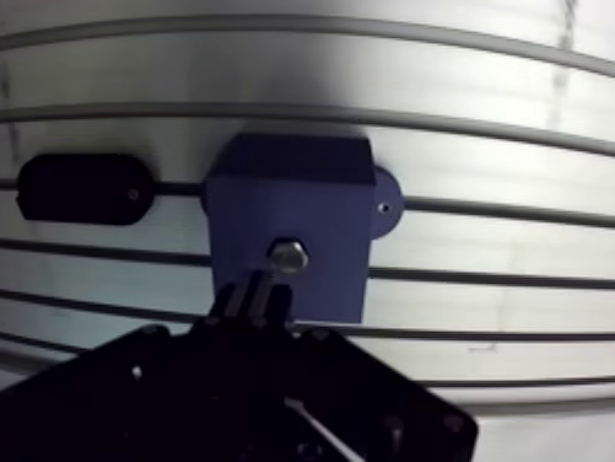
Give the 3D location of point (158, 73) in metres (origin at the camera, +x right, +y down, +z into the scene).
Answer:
(-0.086, -0.090, 0.250)

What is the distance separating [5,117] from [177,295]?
7.04 inches

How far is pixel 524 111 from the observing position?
0.795 ft

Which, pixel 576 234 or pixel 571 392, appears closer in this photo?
pixel 576 234

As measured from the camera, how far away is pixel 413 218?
280 mm

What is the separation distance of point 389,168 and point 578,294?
0.560ft

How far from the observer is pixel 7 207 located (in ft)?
0.978

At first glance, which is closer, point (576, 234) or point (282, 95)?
point (282, 95)

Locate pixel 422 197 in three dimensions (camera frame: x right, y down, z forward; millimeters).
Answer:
(70, -21, 279)

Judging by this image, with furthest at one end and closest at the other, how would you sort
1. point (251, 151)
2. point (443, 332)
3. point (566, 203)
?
point (443, 332)
point (566, 203)
point (251, 151)

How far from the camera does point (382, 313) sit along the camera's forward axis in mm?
314

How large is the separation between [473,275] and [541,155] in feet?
0.307

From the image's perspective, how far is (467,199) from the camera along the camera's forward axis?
0.270m

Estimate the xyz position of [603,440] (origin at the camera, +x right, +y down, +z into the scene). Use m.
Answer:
(0.284, 0.203, 0.356)

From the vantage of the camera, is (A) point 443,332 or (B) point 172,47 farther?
(A) point 443,332

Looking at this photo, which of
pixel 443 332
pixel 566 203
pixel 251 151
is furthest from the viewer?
pixel 443 332

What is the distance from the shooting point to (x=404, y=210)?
278mm

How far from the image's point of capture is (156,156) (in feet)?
0.900

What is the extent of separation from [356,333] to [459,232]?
10.3 cm

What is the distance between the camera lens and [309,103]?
0.834 feet

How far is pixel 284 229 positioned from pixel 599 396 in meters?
0.337

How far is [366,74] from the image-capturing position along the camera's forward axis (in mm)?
243

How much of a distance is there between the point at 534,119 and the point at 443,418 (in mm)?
208
